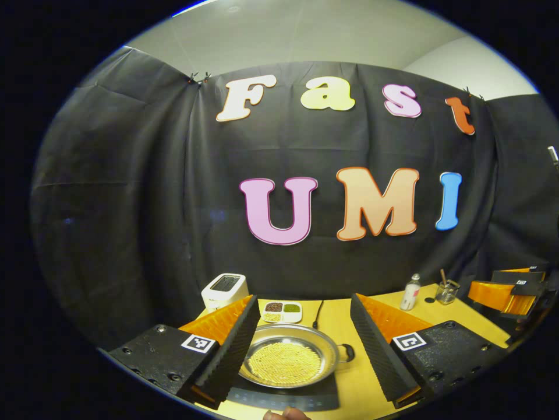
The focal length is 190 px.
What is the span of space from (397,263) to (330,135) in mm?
669

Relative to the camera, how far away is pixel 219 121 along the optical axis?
0.732 m

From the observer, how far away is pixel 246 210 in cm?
74.3

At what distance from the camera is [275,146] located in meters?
0.688

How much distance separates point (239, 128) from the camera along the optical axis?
2.349ft

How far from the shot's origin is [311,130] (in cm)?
64.9

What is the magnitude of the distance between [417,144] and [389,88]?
322 mm

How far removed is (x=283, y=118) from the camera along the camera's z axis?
0.669 meters

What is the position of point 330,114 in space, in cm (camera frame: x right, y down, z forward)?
(18.7, -43.2, 62.5)

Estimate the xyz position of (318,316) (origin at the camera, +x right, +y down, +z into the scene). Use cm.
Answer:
(14.0, 47.4, 60.8)

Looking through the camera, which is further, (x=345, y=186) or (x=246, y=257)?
(x=246, y=257)

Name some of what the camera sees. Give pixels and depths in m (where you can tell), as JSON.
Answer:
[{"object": "shallow steel pot", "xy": [287, 361]}, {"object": "white toaster", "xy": [225, 290], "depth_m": 0.597}, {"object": "glass jar", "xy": [447, 290]}, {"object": "black cord", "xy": [315, 321]}, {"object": "small bottle", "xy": [411, 291], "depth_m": 0.496}, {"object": "black induction cooktop", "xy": [286, 400]}]

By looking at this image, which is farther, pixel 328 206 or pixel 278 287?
pixel 278 287

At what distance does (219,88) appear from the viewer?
727mm

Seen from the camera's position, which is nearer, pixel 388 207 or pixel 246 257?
pixel 388 207

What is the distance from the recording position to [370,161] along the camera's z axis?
613mm

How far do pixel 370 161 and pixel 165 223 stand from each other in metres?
0.887

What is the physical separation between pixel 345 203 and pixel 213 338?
0.644m
